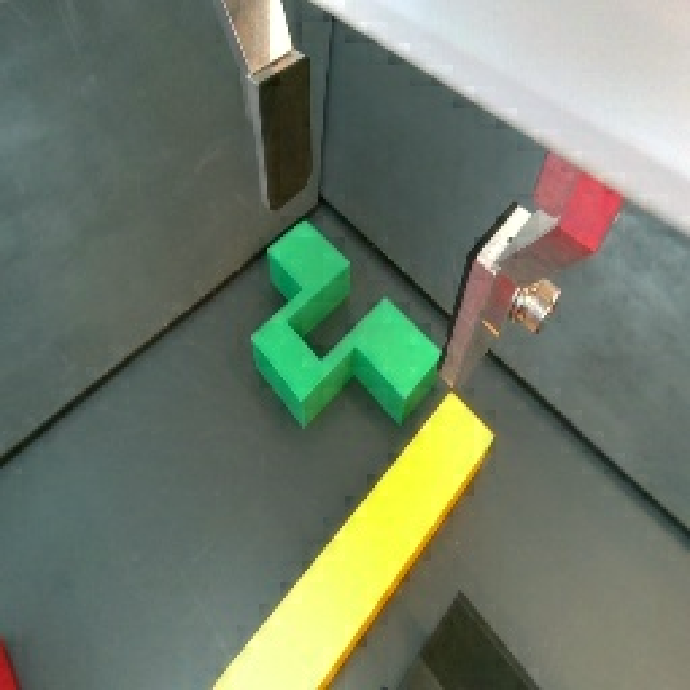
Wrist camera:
Q1. Quick sanity check: the green stepped block at <397, 343> more than 9 inches out from the camera? Answer yes or no.
A1. yes

Q2. In terms of distance from the camera, by what margin does pixel <386, 157> exceed pixel <82, 437> in inches?
A2. 2.1 inches

Q3. Tell me if pixel <402, 392> is nearer to the camera than 30 inches. Answer yes or no.
A3. yes

Q4. Can you tell how far pixel <351, 402> is from the camera in inches?
A4. 13.2 inches

